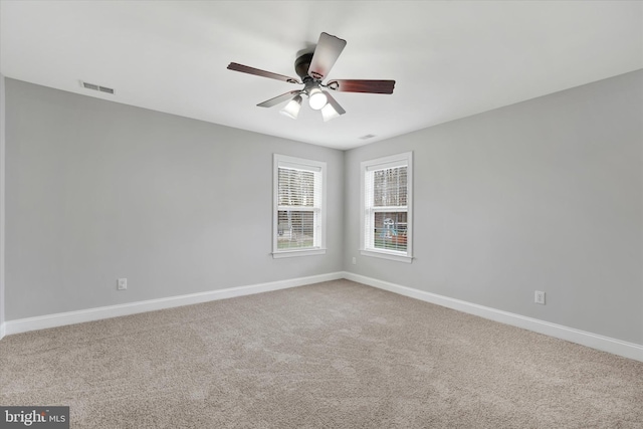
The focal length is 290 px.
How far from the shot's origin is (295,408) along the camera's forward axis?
180 cm

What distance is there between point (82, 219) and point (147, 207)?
617 mm

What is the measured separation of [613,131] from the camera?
259cm

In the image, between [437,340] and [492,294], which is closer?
[437,340]

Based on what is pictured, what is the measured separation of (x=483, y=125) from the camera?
350 centimetres

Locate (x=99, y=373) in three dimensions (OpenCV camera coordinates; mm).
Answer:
(-1639, 1174, 2160)

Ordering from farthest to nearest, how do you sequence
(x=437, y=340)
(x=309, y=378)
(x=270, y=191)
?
(x=270, y=191), (x=437, y=340), (x=309, y=378)

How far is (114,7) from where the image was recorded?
1811 mm

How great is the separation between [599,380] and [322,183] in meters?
4.07

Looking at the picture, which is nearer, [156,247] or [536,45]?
[536,45]

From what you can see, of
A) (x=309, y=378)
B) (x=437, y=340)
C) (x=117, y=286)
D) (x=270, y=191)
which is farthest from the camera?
(x=270, y=191)

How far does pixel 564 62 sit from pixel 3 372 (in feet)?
16.1

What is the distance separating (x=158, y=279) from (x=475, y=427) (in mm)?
3504

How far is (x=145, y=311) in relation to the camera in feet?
11.4

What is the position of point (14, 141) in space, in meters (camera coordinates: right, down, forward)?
(-2.97, -0.71, 2.83)

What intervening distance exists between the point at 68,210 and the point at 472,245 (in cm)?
458

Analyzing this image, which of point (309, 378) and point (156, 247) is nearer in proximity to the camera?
point (309, 378)

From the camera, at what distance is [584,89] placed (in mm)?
2740

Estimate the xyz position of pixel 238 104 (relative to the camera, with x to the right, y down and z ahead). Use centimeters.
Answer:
(-95, -125, 334)

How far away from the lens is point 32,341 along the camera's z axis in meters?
2.65

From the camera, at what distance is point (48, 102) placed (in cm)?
298

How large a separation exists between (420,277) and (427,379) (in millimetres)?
2164

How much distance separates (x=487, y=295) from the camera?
3439mm
